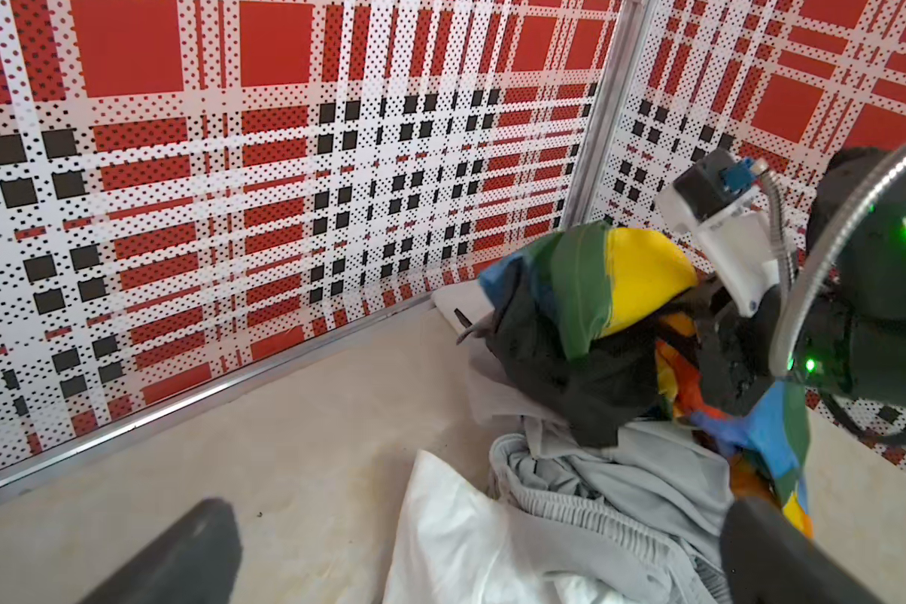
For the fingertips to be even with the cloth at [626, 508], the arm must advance 197 millimetres.
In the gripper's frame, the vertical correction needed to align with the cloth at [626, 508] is 258 millimetres down.
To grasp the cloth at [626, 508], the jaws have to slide right.
